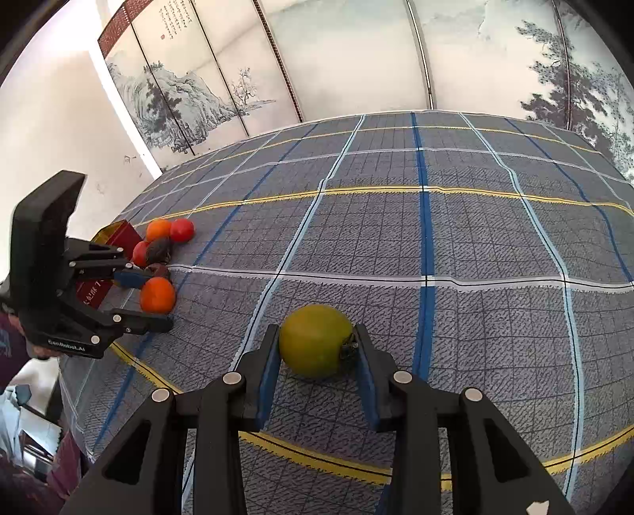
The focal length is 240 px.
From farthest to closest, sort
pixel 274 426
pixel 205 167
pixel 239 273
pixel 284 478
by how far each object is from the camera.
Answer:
pixel 205 167, pixel 239 273, pixel 274 426, pixel 284 478

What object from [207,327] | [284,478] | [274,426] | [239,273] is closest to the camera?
[284,478]

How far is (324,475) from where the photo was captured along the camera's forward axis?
0.273 ft

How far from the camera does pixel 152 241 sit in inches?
9.66

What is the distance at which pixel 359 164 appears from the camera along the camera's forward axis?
0.900 ft

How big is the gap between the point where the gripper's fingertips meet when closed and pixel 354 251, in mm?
73

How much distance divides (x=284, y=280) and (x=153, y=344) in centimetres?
12.9

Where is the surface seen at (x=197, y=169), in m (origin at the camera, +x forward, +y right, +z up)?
(0.534, -0.299, 0.254)

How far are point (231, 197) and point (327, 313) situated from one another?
0.268 meters

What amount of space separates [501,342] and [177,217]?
422mm

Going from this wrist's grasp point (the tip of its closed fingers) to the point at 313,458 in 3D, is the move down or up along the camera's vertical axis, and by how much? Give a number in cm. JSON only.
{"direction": "down", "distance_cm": 5.3}

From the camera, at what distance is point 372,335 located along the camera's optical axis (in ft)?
0.419

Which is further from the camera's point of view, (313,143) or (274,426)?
(313,143)

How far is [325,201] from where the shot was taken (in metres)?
0.234

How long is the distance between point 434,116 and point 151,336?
547mm

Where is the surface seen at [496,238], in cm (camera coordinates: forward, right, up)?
(14.2, 13.4, 2.3)

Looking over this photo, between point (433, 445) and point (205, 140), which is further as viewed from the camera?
point (205, 140)

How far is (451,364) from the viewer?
0.333 ft

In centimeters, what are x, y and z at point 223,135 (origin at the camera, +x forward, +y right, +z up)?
(121.2, -53.7, 78.8)

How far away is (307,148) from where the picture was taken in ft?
1.199

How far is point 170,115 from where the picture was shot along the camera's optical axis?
1155mm

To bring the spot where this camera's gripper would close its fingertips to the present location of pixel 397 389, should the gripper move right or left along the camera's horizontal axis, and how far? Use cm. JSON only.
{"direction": "right", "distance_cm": 2.6}

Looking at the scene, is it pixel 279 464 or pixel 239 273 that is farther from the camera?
pixel 239 273

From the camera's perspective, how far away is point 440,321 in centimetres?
11.9

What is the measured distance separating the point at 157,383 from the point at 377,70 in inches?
36.37

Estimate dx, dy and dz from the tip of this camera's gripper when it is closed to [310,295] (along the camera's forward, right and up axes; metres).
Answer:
(0.031, -0.004, 0.019)

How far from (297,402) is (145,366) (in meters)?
0.139
